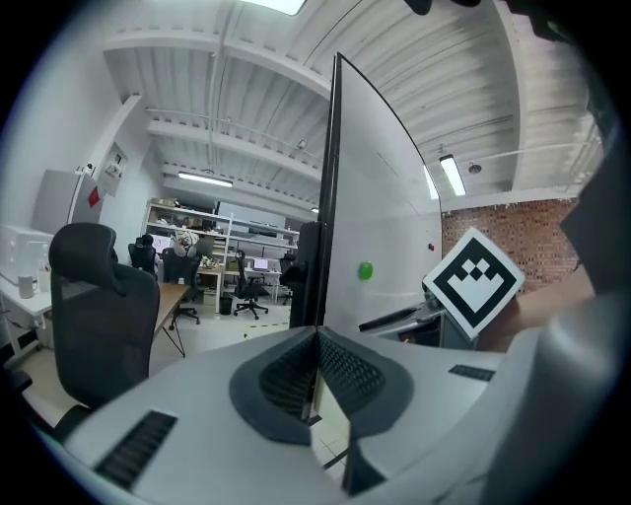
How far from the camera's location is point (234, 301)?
2918 millimetres

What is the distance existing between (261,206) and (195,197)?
198.7 centimetres

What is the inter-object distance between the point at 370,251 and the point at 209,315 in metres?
2.879

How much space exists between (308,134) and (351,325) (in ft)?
8.752

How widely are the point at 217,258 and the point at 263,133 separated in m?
2.715

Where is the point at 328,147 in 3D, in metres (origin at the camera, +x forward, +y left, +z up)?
(0.207, -0.020, 0.164)

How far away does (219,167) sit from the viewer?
9.382 ft

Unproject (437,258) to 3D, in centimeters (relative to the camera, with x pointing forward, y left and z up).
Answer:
(77.8, -75.6, -4.9)

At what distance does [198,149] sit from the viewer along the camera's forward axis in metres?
2.169

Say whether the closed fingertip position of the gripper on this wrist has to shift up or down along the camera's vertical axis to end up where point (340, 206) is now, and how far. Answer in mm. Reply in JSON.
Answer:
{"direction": "up", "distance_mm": 119}

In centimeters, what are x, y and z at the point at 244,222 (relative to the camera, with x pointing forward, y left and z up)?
(361.7, 187.5, 75.0)

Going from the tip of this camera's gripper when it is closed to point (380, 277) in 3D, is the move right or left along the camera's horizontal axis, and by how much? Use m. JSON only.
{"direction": "right", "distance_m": 0.120}

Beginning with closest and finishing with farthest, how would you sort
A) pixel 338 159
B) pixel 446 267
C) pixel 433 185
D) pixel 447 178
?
pixel 446 267, pixel 338 159, pixel 433 185, pixel 447 178

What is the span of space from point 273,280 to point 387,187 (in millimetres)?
3844

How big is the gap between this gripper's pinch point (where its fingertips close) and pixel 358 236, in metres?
0.162

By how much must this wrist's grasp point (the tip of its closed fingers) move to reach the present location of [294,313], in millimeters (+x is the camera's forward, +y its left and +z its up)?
(68, 35, -25)

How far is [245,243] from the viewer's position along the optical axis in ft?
13.312

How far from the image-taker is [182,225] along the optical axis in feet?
9.493

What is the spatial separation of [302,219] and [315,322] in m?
4.695

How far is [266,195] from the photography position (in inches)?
155.80

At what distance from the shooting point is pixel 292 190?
4073 millimetres

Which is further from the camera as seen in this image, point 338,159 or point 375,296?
point 375,296

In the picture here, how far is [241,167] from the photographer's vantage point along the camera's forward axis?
9.604 feet

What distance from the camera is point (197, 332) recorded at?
5.092 ft

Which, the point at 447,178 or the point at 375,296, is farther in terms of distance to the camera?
the point at 447,178

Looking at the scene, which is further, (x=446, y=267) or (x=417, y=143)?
(x=417, y=143)

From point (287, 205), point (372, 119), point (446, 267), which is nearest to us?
point (446, 267)
